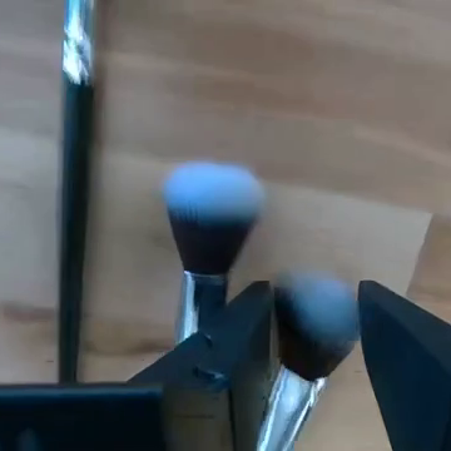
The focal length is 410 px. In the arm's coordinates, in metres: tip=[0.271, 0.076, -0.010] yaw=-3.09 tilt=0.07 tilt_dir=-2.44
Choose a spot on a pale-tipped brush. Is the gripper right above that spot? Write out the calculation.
Pale-tipped brush: at (311, 328)
Going straight down, the gripper lands at: (322, 295)
Error right in the picture: about -0.003 m
Error up in the picture: about -0.007 m
Picture right, in the arm's axes = (cos(yaw), sin(yaw)) = (cos(-3.09), sin(-3.09)) = (-0.999, -0.052)
Picture up, in the arm's axes = (-sin(yaw), cos(yaw)) = (0.052, -0.999)
Move = error right * picture right + error up * picture up = -0.003 * (-0.999, -0.052) + (-0.007) * (0.052, -0.999) = (0.003, 0.007) m
New position = tip + move = (0.271, 0.076) + (0.003, 0.007) = (0.274, 0.083) m
Length of the move = sqrt(0.003^2 + 0.007^2) = 0.008 m
Lined up (within 0.02 m)? 0.008 < 0.02, so yes
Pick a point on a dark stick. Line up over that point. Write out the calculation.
Dark stick: at (73, 188)
Going straight down, the gripper lands at: (322, 295)
Error right in the picture: about -0.061 m
Error up in the picture: about 0.030 m
Picture right, in the arm's axes = (cos(yaw), sin(yaw)) = (cos(-3.09), sin(-3.09)) = (-0.999, -0.052)
Picture up, in the arm's axes = (-sin(yaw), cos(yaw)) = (0.052, -0.999)
Move = error right * picture right + error up * picture up = -0.061 * (-0.999, -0.052) + 0.030 * (0.052, -0.999) = (0.062, -0.027) m
New position = tip + move = (0.271, 0.076) + (0.062, -0.027) = (0.333, 0.049) m
Length of the move = sqrt(0.062^2 + (-0.027)^2) = 0.068 m
Lined up before the move (within 0.02 m)? 0.068 >= 0.02, so no
